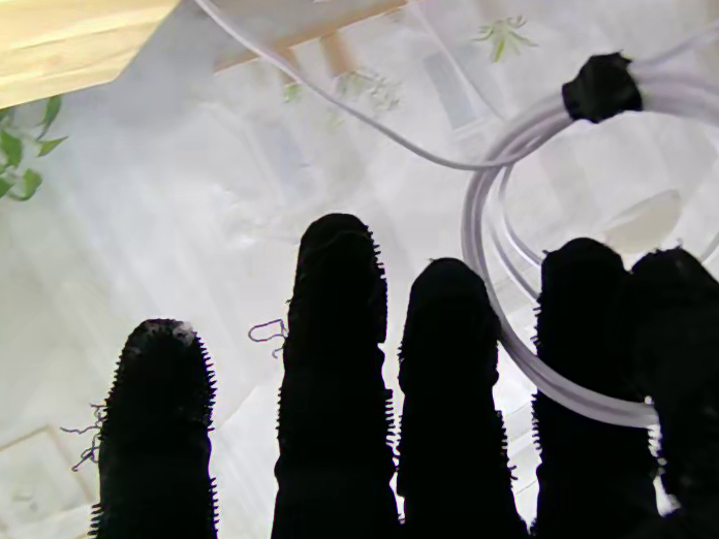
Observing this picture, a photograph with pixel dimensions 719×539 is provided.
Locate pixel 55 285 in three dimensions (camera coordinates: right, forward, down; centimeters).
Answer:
(-31.3, 65.7, 1.6)

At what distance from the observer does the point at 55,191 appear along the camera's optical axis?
0.652 m

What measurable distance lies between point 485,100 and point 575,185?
0.540ft

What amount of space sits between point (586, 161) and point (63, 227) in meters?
0.620

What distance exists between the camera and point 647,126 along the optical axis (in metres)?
0.732

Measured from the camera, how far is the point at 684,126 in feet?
2.432

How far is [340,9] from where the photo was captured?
0.681 metres

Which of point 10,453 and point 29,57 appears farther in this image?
point 10,453

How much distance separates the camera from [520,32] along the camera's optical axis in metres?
0.706

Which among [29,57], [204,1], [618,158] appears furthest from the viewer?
[618,158]

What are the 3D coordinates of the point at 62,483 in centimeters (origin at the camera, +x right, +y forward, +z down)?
(-31.2, 66.8, 23.0)

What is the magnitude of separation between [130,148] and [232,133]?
0.106 metres

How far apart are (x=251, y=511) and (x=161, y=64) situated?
514 millimetres

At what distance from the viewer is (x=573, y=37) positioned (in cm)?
71.7

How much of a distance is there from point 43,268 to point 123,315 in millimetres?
90

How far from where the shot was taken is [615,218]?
2.378 ft

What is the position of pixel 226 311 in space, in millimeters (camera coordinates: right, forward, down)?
(-145, 674, 47)

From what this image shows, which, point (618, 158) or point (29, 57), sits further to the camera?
point (618, 158)

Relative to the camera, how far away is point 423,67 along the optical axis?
0.690 metres

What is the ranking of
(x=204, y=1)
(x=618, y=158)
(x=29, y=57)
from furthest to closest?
1. (x=618, y=158)
2. (x=204, y=1)
3. (x=29, y=57)

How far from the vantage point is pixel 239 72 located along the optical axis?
667 millimetres

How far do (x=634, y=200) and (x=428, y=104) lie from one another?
31.6 cm

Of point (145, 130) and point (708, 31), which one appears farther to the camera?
point (708, 31)
